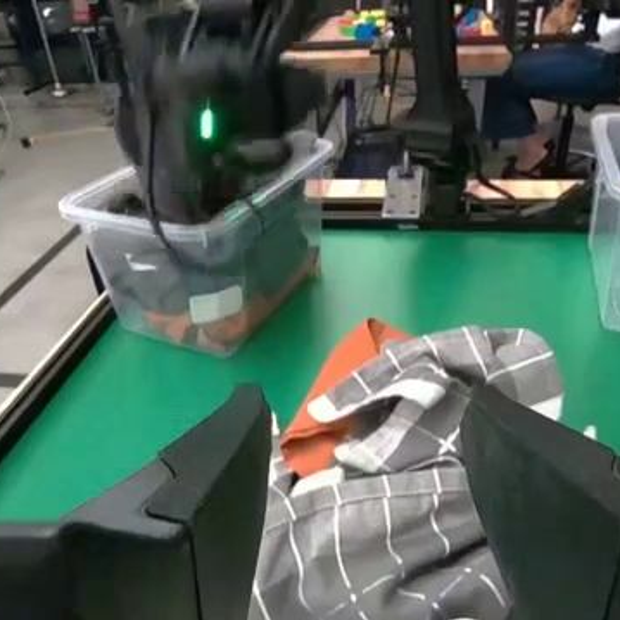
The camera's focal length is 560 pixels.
Relative to my fingers, the grey-checked towel at (373, 553) is on my right.
To reach the orange towel at (313, 437), the hand has to go left.
The up/down offset of the grey-checked towel at (373, 553) from the tool axis, in the gripper's own frame, is 15 centimetres down.
In tool coordinates, the vertical delta from the gripper's pointing axis to the orange towel at (313, 437) is 18 centimetres down.
